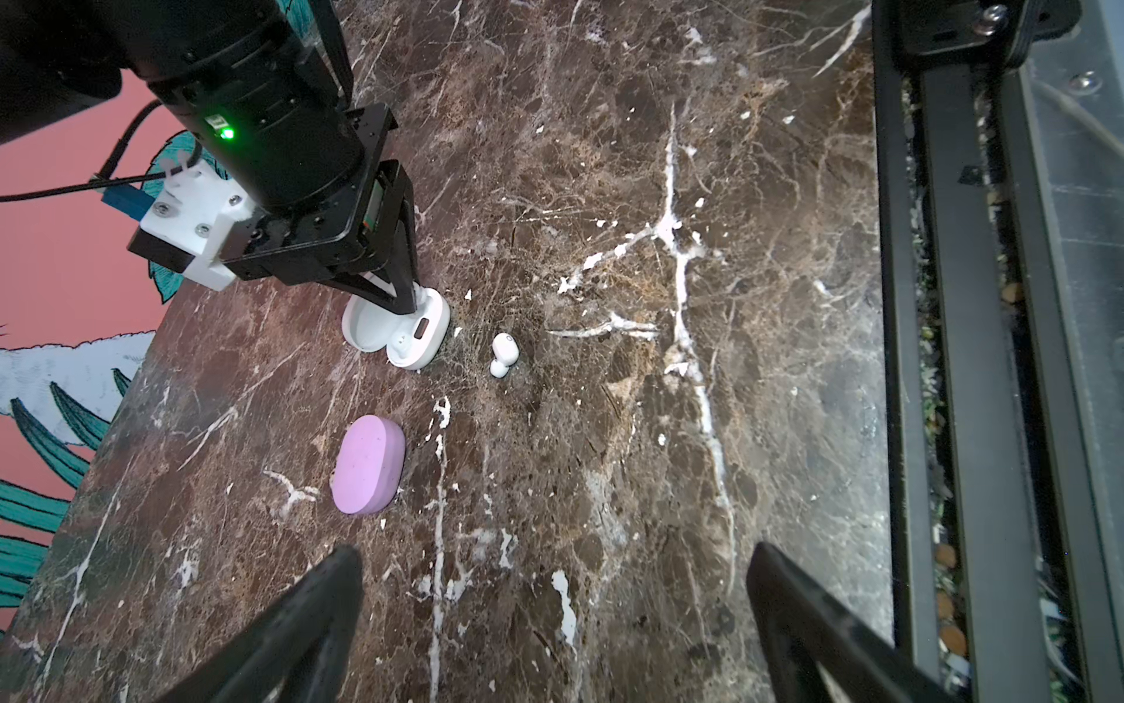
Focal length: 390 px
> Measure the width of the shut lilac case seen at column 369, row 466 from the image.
4.5 cm
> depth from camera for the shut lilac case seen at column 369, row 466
25.7 cm
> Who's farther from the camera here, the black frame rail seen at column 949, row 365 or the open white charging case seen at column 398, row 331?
the open white charging case
